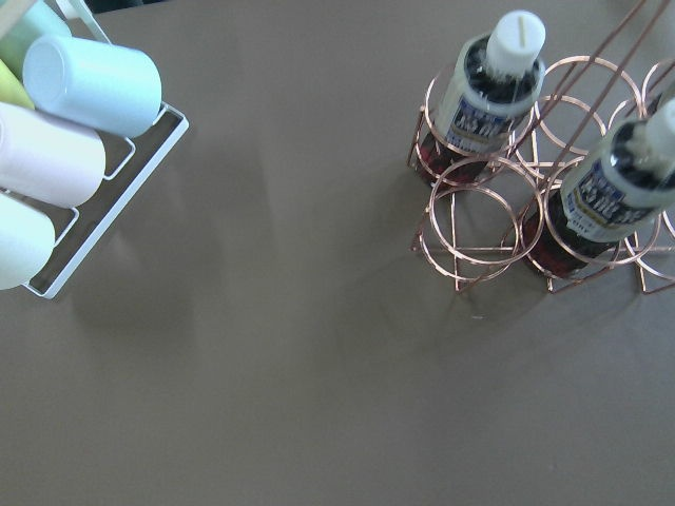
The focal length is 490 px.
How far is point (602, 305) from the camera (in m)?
0.452
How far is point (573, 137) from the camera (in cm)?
52.0
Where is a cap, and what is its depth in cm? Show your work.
Position in the image: (517, 39)
Endpoints: (492, 30), (538, 53)
Size in the image = sqrt((538 - 492)**2 + (53 - 30)**2) = 51 px
Real size ~ 3.5 cm
Depth = focal length * real size / size in the image = 490 * 3.5 / 51 = 33.6 cm
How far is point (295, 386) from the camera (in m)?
0.439
